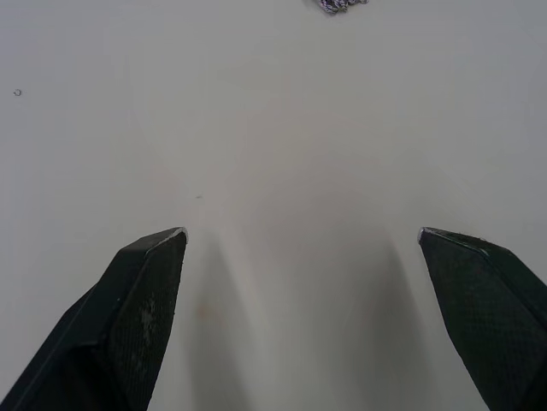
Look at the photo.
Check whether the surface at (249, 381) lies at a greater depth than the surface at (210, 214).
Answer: nope
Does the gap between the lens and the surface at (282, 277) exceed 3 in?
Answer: yep
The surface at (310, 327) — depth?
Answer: 4.3 in
